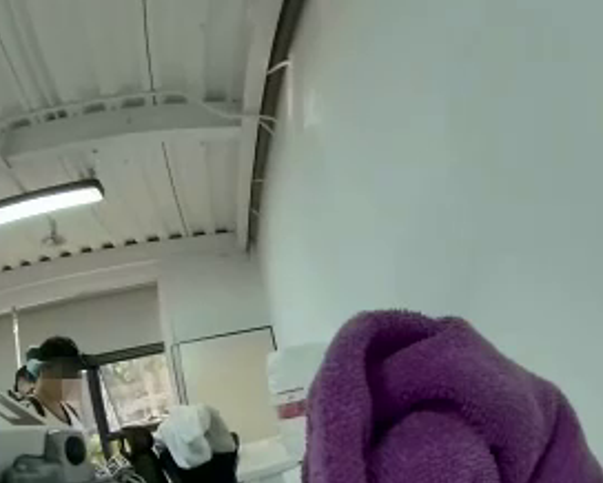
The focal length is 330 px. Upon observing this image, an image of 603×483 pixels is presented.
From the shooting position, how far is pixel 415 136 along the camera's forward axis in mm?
620

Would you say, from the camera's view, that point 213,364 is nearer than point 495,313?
No

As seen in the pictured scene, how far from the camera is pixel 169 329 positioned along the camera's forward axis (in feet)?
12.346

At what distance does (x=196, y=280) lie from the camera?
13.091 ft

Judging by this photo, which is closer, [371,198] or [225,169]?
[371,198]

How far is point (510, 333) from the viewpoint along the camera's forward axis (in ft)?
1.247

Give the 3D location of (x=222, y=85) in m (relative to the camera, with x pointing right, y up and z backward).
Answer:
(-0.497, 0.920, -2.132)

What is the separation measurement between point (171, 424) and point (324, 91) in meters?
1.988

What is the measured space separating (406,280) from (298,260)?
1.148 metres

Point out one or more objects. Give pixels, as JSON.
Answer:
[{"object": "cloth", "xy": [437, 442]}]

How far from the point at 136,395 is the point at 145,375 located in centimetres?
25.5

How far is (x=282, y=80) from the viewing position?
1.948 m

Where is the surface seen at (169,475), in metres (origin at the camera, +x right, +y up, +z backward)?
(-0.971, -1.389, -1.932)

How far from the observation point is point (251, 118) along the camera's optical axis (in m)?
2.160

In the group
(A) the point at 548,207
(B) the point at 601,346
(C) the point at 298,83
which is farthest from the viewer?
(C) the point at 298,83

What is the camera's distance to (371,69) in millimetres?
813

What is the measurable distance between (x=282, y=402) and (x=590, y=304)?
112.9 cm

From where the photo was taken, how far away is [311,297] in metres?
1.615
